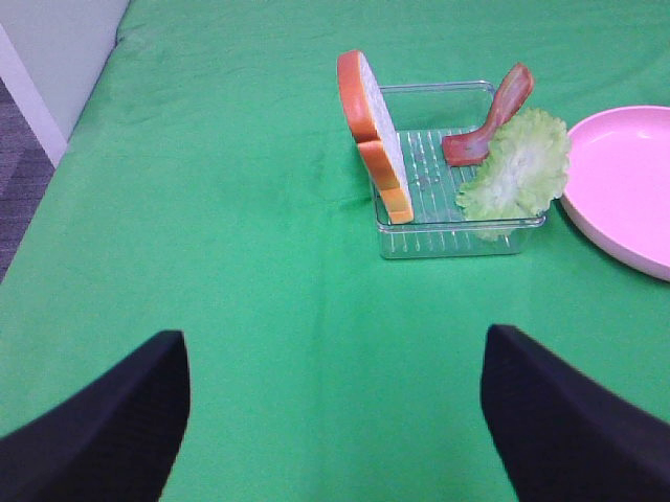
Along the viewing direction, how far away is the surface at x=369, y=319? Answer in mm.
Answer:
It's about 407 mm away.
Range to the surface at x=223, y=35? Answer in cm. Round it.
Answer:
Maybe 70 cm.
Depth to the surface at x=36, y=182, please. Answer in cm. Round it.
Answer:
The depth is 151 cm.
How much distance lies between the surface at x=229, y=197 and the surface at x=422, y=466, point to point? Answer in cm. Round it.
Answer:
Straight line: 29 cm.
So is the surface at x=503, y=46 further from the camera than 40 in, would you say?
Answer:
no
